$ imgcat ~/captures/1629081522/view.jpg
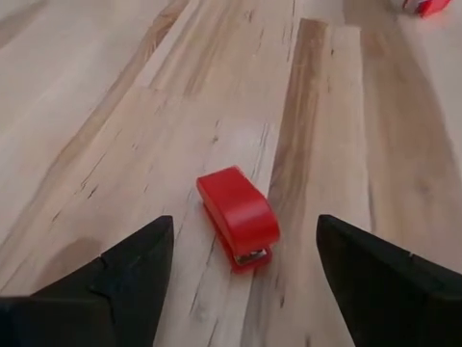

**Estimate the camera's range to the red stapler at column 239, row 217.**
Somewhere near 10.4 centimeters.

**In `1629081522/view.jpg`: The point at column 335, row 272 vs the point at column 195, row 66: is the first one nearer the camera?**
Yes

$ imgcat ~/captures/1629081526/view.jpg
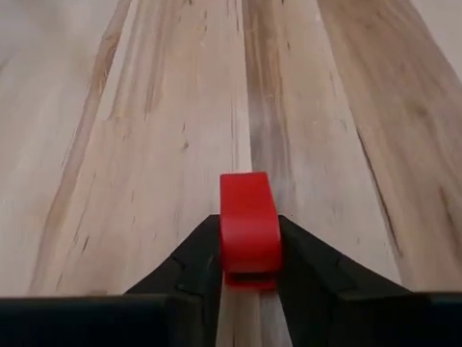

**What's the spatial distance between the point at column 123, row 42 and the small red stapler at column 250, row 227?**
Roughly 18.6 centimeters in a straight line.

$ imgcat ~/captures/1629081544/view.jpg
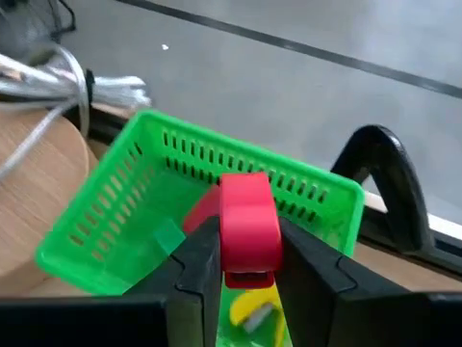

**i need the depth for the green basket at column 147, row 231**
Depth: 21.9 centimeters.

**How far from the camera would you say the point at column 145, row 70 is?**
The point at column 145, row 70 sits about 139.7 centimeters away.

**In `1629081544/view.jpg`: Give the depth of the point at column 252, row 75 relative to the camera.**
Maybe 140.3 centimeters.

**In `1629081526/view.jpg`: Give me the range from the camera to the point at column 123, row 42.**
The depth is 21.7 centimeters.

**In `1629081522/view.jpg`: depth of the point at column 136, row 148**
Roughly 15.0 centimeters.

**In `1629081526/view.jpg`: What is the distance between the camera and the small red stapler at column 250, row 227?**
The camera is 8.9 centimeters from the small red stapler at column 250, row 227.

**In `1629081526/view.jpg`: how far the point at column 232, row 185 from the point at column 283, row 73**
Estimated: 8.1 centimeters.

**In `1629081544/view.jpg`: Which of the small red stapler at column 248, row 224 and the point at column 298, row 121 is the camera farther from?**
The more distant is the point at column 298, row 121.

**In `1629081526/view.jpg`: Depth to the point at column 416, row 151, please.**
Roughly 11.9 centimeters.

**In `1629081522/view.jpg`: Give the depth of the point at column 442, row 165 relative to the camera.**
Approximately 15.7 centimeters.

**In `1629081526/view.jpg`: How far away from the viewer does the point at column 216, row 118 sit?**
About 15.3 centimeters from the camera.

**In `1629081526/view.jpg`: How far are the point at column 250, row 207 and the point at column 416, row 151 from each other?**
7.0 centimeters or so.

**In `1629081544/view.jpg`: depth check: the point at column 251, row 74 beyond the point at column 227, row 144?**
Yes

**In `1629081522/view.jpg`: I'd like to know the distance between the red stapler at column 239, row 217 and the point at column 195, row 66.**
I get 12.6 centimeters.

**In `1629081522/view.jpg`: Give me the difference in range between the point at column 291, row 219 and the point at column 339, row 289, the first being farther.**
The point at column 291, row 219 is 4.0 centimeters farther back.

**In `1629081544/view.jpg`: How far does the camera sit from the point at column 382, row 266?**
It's 21.7 centimeters away.

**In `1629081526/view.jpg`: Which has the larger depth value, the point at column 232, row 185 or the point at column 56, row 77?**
The point at column 56, row 77 lies farther out.

